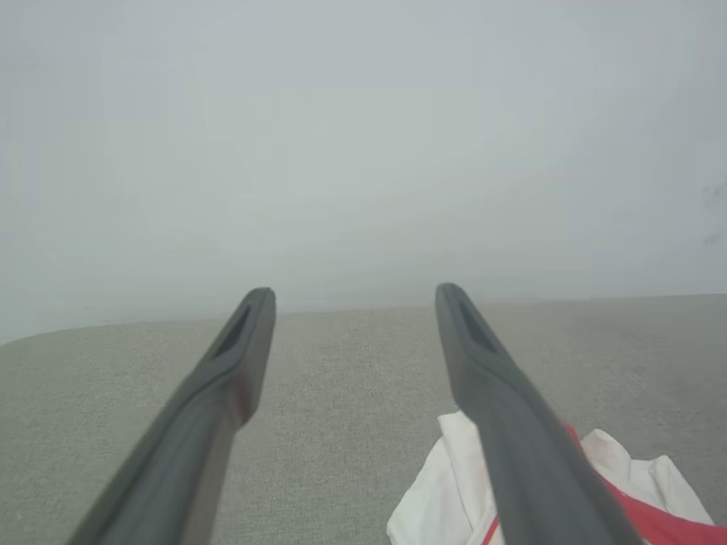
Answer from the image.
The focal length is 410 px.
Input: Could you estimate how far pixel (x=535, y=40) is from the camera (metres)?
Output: approx. 0.574 m
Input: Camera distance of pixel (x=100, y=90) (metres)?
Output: approx. 0.547 m
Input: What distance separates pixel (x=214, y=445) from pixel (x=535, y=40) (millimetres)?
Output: approx. 682 mm
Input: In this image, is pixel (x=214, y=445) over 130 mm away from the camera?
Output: no
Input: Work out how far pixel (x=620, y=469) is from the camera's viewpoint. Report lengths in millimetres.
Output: approx. 290 mm
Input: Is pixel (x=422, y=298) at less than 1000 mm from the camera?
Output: yes
